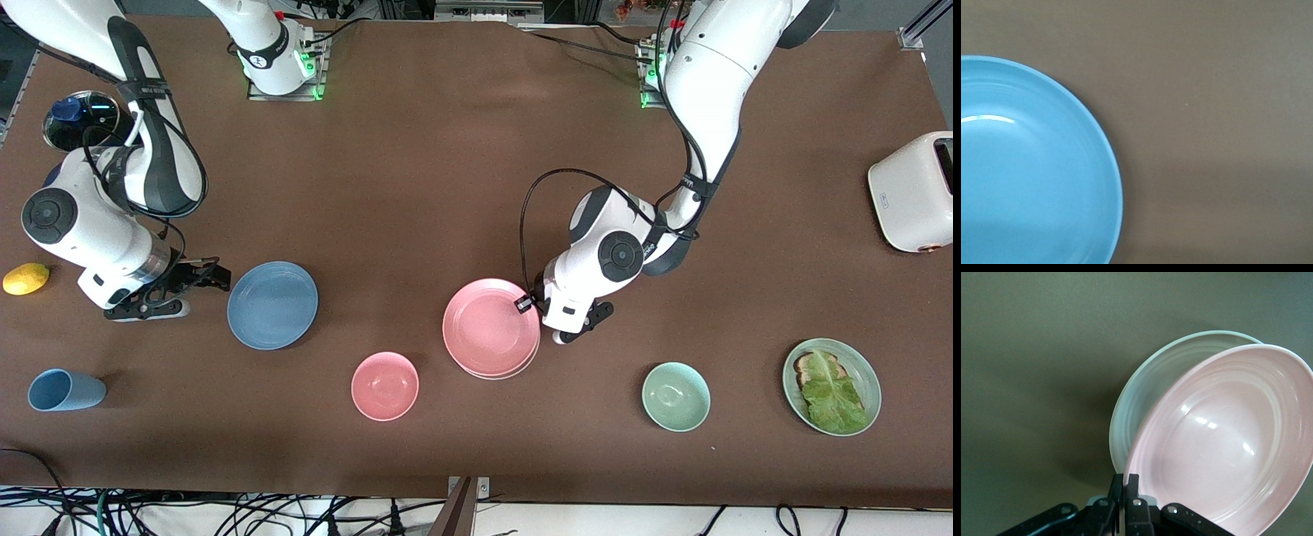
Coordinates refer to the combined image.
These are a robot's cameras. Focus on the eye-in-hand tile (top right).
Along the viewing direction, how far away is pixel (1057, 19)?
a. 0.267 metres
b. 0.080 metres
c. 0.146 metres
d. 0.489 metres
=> a.
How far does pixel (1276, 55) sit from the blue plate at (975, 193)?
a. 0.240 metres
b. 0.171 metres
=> a.
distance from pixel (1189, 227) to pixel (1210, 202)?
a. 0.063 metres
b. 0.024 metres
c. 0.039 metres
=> b.
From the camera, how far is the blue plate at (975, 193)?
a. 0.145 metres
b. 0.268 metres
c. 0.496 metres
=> b.
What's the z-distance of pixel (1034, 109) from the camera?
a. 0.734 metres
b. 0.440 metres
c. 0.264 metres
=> c.
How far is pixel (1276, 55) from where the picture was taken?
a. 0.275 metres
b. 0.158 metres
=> a.
